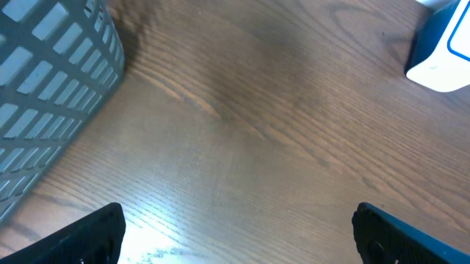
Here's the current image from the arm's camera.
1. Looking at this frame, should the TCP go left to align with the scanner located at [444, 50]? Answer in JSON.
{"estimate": false}
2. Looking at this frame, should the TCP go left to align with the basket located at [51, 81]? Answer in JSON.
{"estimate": true}
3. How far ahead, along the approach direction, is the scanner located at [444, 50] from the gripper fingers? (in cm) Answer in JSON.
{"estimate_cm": 29.3}
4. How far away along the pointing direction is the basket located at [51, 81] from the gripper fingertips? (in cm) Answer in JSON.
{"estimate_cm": 10.9}
